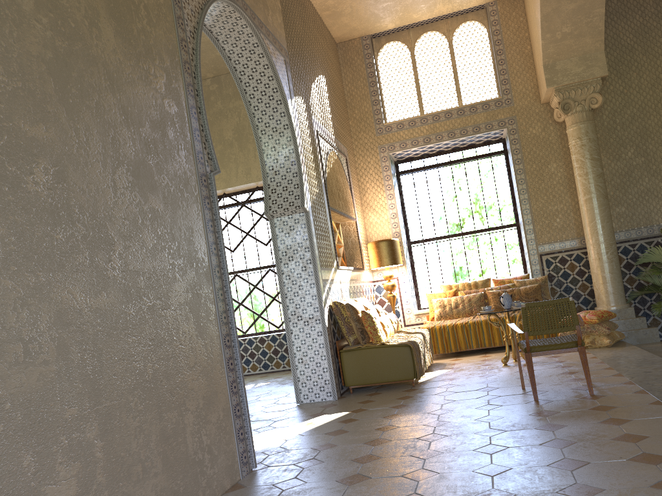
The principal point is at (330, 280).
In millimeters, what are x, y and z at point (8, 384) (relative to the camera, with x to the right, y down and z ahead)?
(-1762, 572, 3123)

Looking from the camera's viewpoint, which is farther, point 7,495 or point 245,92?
point 245,92

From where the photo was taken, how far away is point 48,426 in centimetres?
335

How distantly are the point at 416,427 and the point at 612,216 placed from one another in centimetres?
868

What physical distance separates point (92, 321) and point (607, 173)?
12152 mm

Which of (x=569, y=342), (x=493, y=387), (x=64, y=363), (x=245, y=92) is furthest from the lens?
(x=245, y=92)

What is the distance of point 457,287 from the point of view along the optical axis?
527 inches

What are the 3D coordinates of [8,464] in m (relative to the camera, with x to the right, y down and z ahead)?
(-1.72, 0.98, 3.04)

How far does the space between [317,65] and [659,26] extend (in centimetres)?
758

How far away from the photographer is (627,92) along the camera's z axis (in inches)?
499

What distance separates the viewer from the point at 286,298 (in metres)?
9.45

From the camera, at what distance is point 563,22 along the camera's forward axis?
11490 mm

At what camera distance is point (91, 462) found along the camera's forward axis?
3650mm

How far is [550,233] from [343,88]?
6.13m

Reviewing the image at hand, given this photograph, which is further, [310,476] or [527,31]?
[527,31]

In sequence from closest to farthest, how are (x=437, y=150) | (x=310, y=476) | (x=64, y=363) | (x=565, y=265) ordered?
(x=64, y=363), (x=310, y=476), (x=565, y=265), (x=437, y=150)

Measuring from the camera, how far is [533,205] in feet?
43.3

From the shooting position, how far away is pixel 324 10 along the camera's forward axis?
12.7 meters

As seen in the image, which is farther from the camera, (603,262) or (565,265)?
(565,265)

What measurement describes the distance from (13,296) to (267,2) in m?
7.43

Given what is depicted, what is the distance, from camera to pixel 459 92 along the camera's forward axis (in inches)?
545

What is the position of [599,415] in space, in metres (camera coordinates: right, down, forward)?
(2.78, 1.41, 5.93)

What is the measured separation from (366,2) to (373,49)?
5.92 feet
